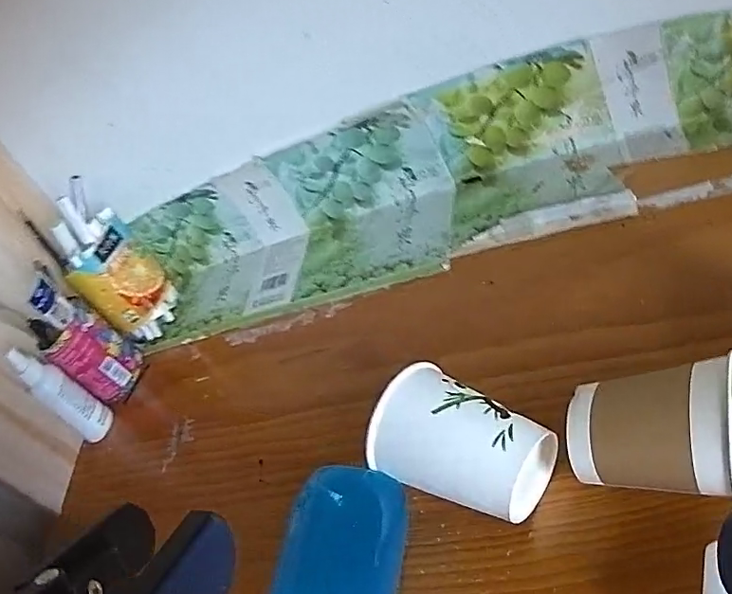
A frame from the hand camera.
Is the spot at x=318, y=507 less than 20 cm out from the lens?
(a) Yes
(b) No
b
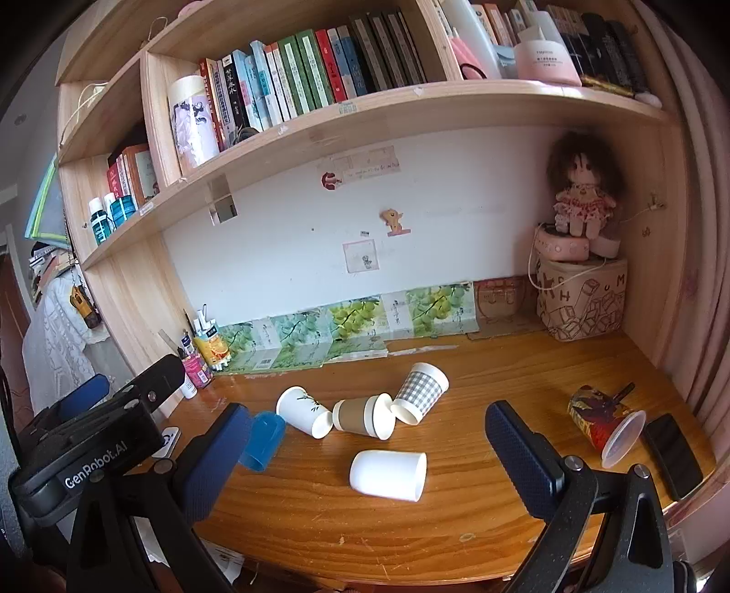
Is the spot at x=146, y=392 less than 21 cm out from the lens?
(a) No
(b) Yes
b
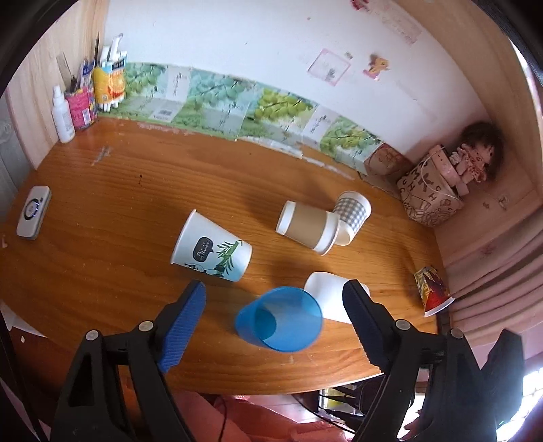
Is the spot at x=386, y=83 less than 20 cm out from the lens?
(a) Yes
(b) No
b
